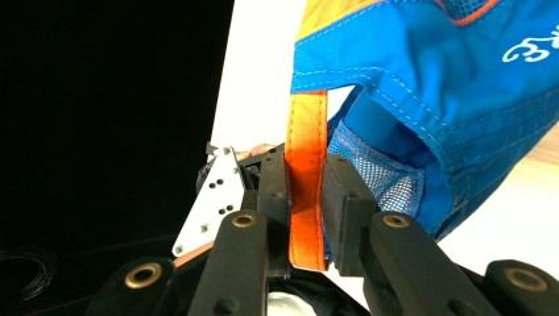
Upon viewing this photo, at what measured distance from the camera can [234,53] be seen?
0.549 metres

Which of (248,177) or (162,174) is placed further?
(162,174)

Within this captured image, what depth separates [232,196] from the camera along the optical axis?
221 mm

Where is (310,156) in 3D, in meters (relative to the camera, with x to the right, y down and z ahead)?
(0.013, -0.001, 0.117)

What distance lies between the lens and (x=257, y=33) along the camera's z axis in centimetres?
49.7

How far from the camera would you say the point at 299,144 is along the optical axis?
0.382 ft

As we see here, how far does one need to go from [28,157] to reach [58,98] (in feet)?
0.720

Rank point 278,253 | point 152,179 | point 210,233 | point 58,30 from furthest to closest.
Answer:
1. point 152,179
2. point 58,30
3. point 210,233
4. point 278,253

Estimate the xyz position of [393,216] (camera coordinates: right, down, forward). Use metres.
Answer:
(0.029, 0.015, 0.073)

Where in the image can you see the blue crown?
[448, 99]

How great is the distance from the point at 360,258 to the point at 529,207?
23.2 cm

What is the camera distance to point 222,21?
1.006 m

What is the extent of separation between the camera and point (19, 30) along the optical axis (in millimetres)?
740

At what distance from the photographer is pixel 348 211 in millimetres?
76

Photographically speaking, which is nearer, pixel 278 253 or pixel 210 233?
pixel 278 253

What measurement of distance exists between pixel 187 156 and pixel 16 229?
62.5 cm

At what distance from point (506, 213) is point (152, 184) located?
47.42 inches

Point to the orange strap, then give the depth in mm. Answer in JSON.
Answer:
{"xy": [306, 132], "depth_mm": 115}

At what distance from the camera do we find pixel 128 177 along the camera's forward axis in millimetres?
1117
